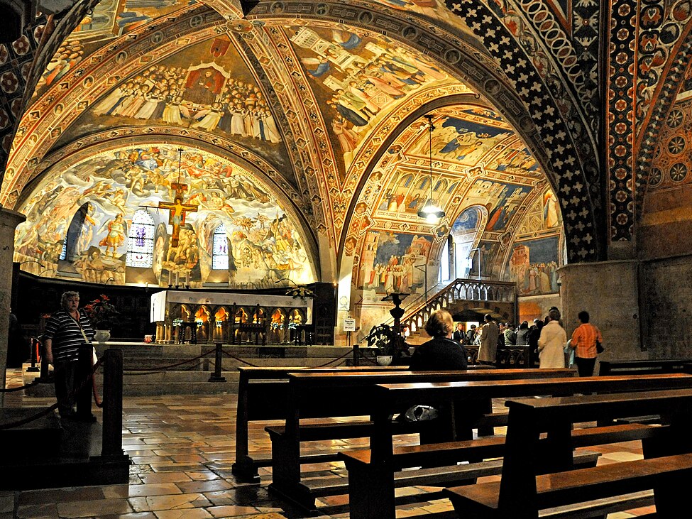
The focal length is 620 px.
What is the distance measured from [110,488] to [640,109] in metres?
10.2

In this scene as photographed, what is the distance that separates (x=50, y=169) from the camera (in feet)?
54.6

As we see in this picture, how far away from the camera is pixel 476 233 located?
23665 mm

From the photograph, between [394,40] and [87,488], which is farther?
[394,40]

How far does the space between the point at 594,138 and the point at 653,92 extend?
1.17 metres

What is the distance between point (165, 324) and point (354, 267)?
6.56m

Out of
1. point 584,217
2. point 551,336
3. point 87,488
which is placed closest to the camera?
point 87,488

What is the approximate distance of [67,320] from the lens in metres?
6.36

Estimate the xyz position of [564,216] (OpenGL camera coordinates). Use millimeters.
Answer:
(4044, 788, -11405)

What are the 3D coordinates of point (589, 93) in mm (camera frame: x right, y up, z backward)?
(4300, 2934, -10890)

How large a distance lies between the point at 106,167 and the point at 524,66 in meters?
14.5

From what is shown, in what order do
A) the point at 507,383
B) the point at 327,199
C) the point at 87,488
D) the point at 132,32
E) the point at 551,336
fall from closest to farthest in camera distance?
the point at 507,383 < the point at 87,488 < the point at 551,336 < the point at 132,32 < the point at 327,199

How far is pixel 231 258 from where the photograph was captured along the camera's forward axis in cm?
2374

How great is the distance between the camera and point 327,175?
19.0 meters

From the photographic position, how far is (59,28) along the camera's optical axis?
816 cm

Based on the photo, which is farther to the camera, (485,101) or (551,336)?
(485,101)

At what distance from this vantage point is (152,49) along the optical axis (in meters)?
14.2

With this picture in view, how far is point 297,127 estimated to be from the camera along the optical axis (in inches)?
699

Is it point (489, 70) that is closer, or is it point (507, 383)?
point (507, 383)

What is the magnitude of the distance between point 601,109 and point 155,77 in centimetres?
1105

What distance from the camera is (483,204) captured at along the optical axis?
22743 millimetres

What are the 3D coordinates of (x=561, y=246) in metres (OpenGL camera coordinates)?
(7.76, 0.49, -22.25)

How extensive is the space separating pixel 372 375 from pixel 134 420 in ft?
14.7
